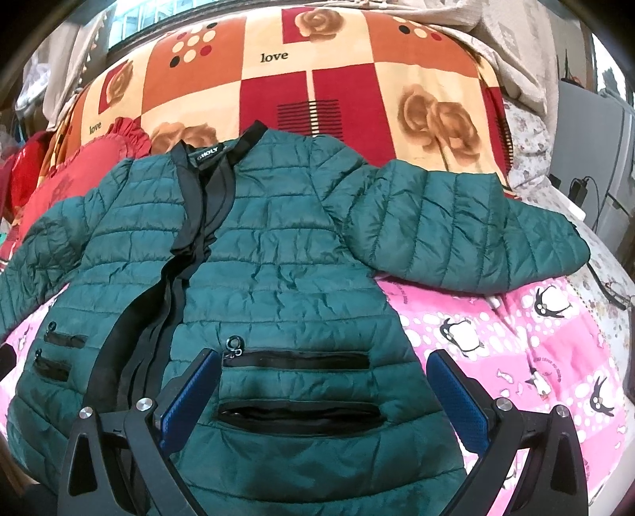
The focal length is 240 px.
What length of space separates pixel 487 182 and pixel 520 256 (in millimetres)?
106

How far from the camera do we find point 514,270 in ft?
0.79

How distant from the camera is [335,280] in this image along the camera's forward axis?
0.27 meters

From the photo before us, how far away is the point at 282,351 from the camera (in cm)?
18.3

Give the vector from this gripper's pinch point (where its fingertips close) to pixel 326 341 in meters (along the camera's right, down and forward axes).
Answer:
(0.005, 0.013, 0.064)

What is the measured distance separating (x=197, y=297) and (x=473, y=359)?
287 mm

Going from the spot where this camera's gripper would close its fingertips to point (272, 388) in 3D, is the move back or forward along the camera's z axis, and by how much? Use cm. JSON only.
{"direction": "forward", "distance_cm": 3.2}

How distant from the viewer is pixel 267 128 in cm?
35.1

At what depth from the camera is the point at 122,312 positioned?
177 mm

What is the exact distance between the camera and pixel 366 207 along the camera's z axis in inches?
11.57

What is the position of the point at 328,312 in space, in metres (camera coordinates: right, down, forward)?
(0.008, 0.029, 0.219)

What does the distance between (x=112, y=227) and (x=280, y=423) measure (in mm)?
364

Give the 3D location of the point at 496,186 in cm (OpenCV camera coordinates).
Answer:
(23.1, -12.3, 24.0)

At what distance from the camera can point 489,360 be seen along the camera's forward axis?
20.4 centimetres

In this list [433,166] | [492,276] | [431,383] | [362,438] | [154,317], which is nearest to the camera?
[431,383]

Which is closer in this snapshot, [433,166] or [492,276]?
[492,276]

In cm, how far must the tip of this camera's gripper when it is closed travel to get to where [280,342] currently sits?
6.8

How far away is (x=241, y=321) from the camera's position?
0.665ft

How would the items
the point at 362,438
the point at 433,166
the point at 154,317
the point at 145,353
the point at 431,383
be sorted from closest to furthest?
the point at 431,383, the point at 362,438, the point at 145,353, the point at 154,317, the point at 433,166

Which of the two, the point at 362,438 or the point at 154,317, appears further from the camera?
the point at 154,317

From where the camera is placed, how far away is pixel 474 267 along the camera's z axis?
25.3 cm

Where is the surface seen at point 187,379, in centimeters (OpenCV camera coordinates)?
(-5.2, 3.9, 8.1)

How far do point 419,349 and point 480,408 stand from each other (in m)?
0.16

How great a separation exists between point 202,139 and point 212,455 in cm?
49.2

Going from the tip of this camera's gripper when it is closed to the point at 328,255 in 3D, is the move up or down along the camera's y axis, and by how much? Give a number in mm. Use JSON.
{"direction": "up", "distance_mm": 66}

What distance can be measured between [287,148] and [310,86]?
0.16 meters
